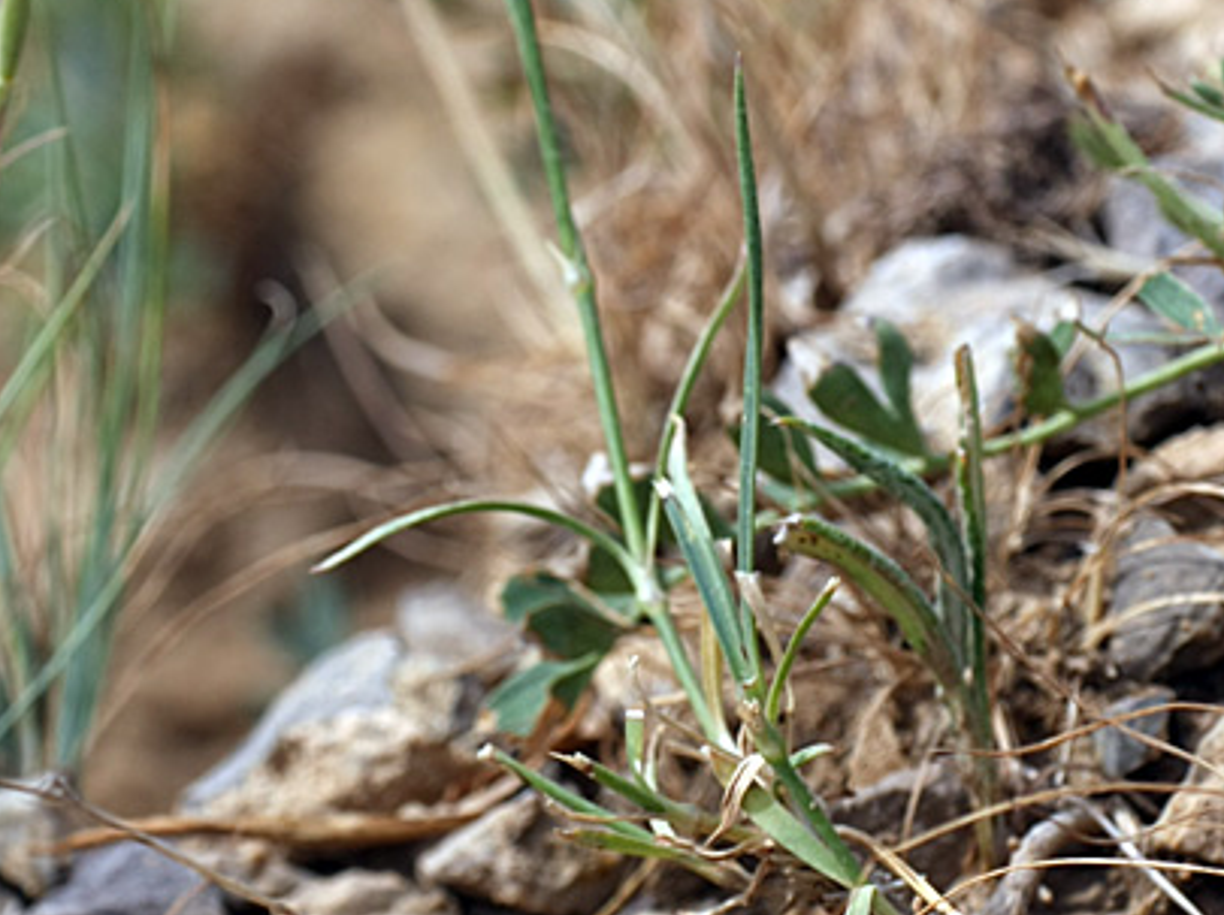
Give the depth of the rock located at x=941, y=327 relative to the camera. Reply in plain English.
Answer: 49.2 centimetres from the camera.
